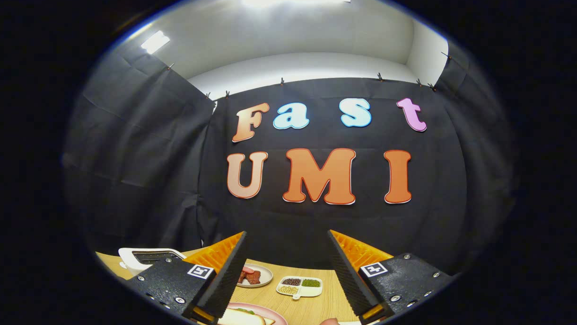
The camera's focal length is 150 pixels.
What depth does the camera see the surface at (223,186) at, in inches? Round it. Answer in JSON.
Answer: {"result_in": 41}
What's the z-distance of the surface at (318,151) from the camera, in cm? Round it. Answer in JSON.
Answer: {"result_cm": 85}
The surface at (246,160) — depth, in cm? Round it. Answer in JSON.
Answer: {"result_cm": 102}
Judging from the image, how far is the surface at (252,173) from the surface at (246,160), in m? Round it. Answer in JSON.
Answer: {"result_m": 0.12}
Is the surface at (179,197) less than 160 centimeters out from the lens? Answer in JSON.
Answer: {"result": true}
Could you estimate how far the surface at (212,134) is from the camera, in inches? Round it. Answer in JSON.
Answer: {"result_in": 48}
